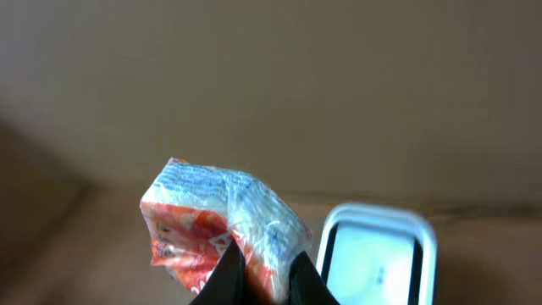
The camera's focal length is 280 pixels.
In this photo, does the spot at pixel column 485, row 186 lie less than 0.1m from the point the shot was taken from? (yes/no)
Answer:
no
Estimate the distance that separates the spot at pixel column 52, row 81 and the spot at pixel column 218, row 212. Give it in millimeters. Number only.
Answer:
431
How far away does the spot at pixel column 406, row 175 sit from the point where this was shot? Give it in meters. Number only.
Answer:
0.271
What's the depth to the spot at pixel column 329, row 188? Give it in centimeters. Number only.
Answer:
34.0
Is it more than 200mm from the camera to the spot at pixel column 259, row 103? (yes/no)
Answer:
yes
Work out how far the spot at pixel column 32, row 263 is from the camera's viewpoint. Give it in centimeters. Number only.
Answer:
58.5
